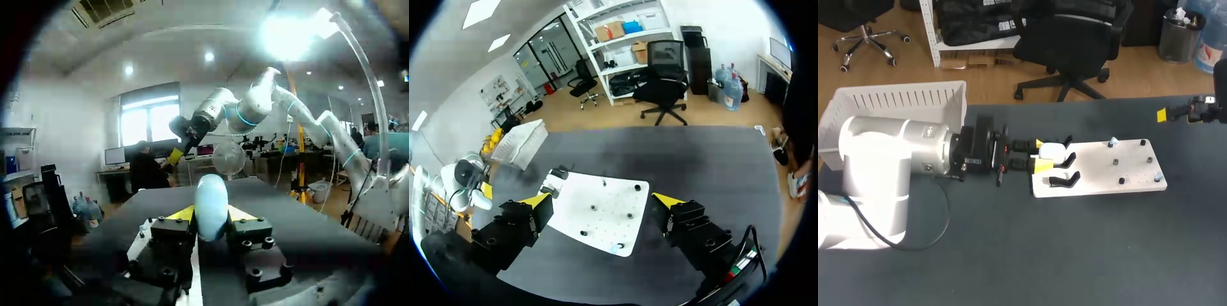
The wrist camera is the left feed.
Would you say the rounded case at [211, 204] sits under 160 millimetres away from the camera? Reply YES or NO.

YES.

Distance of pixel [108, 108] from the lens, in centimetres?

251.4 centimetres.

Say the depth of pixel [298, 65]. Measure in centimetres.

198.6 centimetres.

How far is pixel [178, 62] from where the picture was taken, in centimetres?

201.7 centimetres.

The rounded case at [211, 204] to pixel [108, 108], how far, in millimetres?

3723 millimetres.

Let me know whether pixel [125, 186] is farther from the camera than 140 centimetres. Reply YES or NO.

YES.

